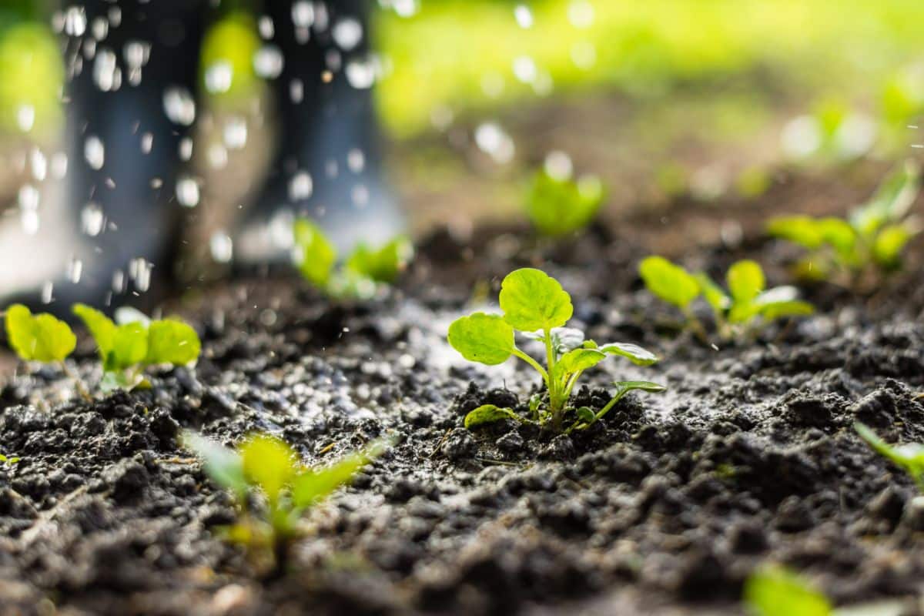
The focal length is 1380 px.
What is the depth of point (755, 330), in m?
0.782
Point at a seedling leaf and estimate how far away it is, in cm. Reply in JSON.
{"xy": [534, 300], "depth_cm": 60.1}
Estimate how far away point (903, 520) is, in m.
0.512
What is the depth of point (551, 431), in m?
0.619
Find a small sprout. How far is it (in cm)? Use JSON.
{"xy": [558, 339], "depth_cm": 62.3}
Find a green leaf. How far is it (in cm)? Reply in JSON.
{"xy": [333, 475], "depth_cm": 50.0}
